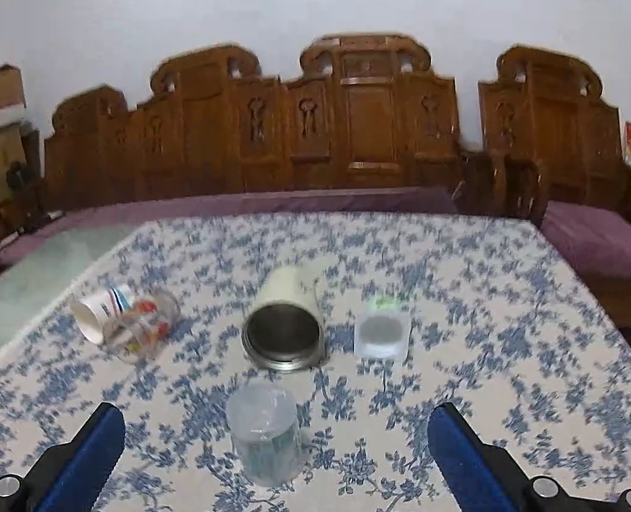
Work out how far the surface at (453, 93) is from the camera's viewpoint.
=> 1.33m
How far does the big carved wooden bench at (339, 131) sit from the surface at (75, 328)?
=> 1.22m
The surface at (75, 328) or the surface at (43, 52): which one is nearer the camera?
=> the surface at (75, 328)
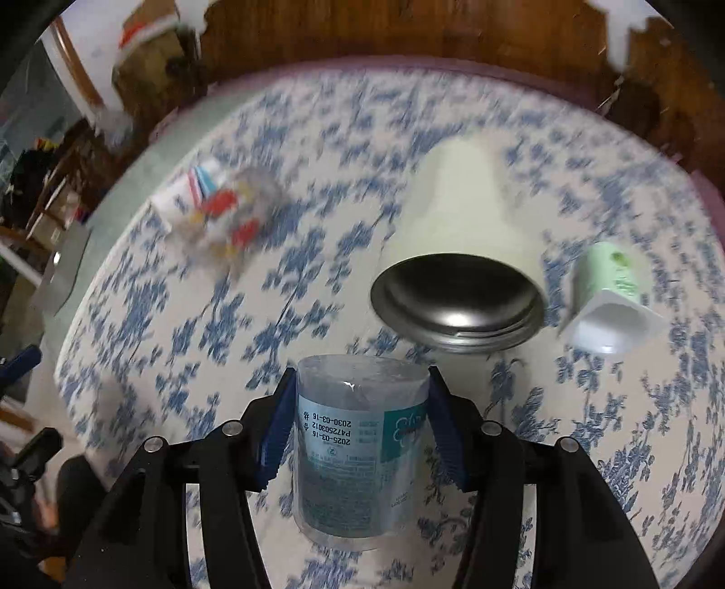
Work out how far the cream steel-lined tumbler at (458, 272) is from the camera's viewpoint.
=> 0.16m
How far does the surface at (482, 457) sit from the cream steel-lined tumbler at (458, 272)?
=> 0.12m
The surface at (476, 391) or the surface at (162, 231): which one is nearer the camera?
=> the surface at (476, 391)
